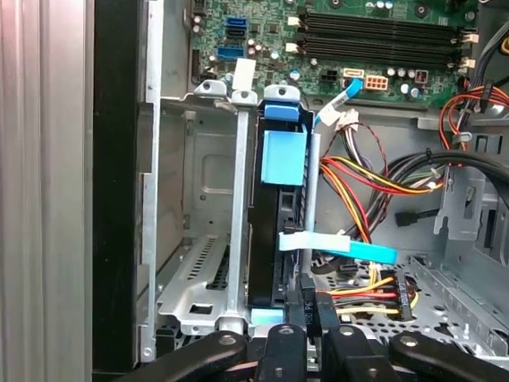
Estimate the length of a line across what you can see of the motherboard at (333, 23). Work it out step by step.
Actual size ≈ 23.7 cm
Opposite edges: (192, 14), (472, 32)
Size in pixels = √((472 − 192)² + (32 − 14)²) = 281 px
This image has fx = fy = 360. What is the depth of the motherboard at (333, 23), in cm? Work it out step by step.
Depth = focal length × actual size / size in pixels = 360 × 23.7 / 281 = 30.4 cm
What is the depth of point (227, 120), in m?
0.325
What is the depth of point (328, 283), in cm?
28.6
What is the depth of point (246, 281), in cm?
19.1
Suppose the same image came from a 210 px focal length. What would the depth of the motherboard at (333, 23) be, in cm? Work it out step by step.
Depth = focal length × actual size / size in pixels = 210 × 23.7 / 281 = 17.7 cm
